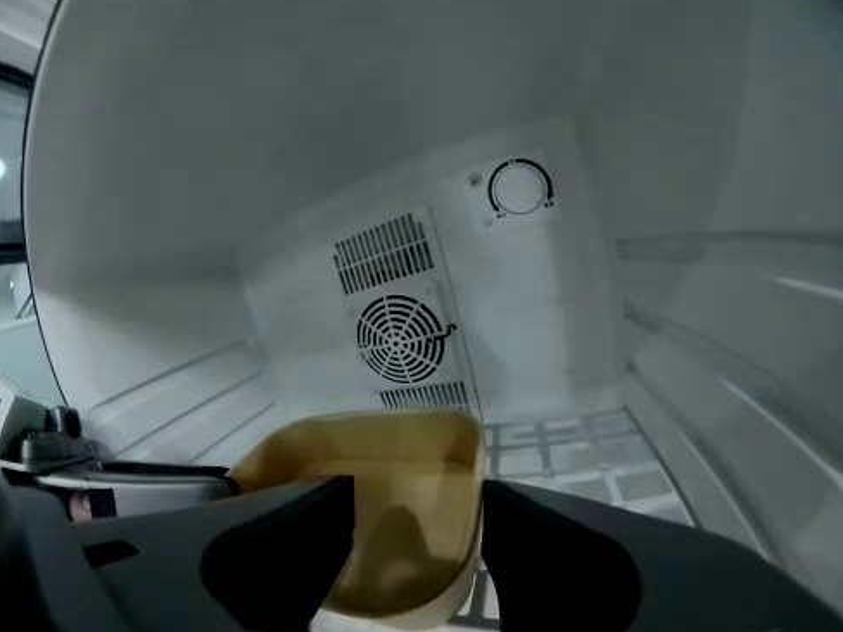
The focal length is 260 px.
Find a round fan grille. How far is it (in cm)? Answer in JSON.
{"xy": [405, 339], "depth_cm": 21.7}
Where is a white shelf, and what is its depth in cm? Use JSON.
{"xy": [581, 448], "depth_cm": 15.7}
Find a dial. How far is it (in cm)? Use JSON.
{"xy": [517, 189], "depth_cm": 16.2}
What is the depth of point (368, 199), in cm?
19.6
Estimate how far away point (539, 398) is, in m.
0.210
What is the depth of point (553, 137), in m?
0.138
